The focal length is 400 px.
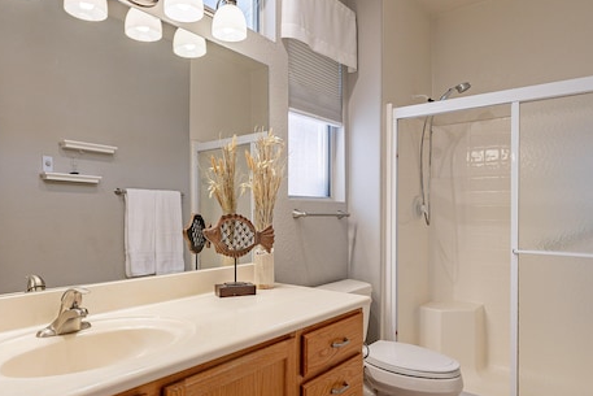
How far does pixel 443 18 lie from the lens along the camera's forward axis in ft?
10.5

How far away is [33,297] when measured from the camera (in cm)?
112

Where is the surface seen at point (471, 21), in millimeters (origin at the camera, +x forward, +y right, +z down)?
(3061, 1298, -1314)

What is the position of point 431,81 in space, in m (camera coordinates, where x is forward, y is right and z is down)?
(3.21, 1.06, -0.92)

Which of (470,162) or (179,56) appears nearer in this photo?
(179,56)

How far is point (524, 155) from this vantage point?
2.16m

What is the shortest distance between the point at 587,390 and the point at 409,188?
4.70ft

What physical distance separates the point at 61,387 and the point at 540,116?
2338 millimetres

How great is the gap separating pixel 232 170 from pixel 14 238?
0.85m

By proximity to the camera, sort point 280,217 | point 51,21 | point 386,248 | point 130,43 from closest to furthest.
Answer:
point 51,21 < point 130,43 < point 280,217 < point 386,248

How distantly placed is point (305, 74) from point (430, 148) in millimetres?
1174

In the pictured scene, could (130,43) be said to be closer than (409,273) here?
Yes

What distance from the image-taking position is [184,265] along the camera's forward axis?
158cm

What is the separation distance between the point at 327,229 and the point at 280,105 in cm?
80

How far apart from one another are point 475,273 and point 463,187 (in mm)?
629

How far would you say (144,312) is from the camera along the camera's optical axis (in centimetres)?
129

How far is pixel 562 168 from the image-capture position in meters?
2.14

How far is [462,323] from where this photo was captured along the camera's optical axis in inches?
107

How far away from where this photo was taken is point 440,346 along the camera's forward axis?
2.69 meters

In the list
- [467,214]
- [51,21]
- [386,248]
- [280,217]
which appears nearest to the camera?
[51,21]

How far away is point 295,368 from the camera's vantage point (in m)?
1.23

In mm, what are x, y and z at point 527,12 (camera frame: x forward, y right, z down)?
(2858, 1587, -1279)
